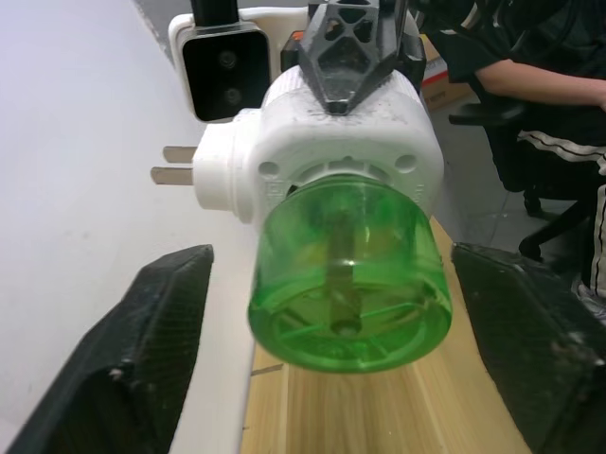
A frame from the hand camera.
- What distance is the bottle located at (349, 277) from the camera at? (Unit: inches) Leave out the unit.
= 3.1
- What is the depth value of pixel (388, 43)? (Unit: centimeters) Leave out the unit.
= 11.1
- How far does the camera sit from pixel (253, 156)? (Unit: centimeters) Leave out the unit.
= 9.9
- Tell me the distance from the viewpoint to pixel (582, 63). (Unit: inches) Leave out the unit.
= 34.0
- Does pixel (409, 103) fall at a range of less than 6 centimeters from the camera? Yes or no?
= no
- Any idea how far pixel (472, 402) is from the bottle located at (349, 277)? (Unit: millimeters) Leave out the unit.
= 293
